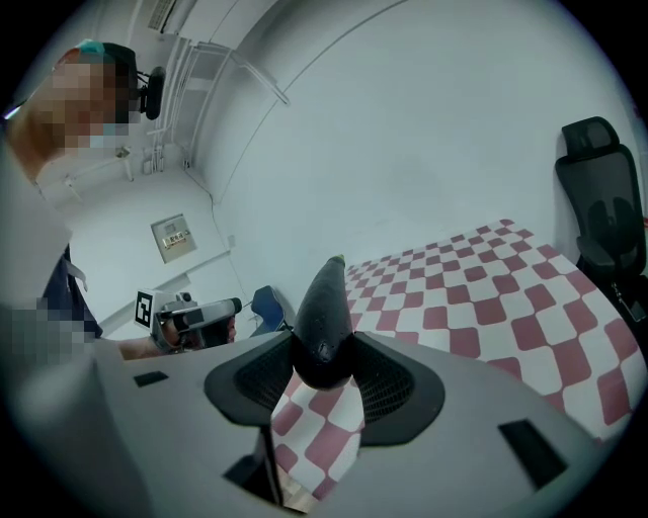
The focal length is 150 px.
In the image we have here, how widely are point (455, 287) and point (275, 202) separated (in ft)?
4.312

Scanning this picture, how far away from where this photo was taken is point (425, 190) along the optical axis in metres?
0.659

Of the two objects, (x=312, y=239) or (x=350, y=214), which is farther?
(x=312, y=239)

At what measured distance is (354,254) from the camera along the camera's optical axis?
3.431 feet

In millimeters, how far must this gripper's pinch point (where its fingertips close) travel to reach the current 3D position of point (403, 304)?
454

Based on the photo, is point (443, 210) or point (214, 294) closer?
point (443, 210)

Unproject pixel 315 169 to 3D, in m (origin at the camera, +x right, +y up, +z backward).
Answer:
(-0.058, 0.587, -0.930)

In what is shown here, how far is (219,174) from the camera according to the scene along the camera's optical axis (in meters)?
1.544

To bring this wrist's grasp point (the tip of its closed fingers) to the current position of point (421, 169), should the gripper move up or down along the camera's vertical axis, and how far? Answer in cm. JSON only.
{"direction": "up", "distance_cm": 49.6}

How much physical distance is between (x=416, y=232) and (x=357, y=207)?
37.3 centimetres

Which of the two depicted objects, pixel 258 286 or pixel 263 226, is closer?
pixel 263 226

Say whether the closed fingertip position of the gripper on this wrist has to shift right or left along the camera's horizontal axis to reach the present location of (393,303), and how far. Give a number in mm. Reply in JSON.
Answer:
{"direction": "right", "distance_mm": 248}

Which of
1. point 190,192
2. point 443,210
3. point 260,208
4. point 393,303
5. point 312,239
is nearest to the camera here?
point 393,303

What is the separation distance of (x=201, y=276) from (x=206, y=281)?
0.086 meters

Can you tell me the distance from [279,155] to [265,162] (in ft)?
0.589

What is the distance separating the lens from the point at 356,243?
39.53 inches

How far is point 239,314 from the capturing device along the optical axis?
1957mm

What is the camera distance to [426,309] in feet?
1.253

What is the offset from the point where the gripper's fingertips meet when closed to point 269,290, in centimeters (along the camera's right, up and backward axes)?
(-65.4, -35.3, -167.1)

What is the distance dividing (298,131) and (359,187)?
600mm

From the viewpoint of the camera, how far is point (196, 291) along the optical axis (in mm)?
1610

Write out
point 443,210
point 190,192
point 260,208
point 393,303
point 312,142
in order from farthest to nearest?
1. point 190,192
2. point 260,208
3. point 312,142
4. point 443,210
5. point 393,303

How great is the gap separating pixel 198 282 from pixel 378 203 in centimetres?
220.3

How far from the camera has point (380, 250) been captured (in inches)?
36.87

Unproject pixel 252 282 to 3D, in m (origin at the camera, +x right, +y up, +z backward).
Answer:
(-1.047, -0.369, -2.100)

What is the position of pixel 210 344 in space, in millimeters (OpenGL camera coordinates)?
(-184, -141, -193)

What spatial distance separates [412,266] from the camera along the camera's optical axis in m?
0.644
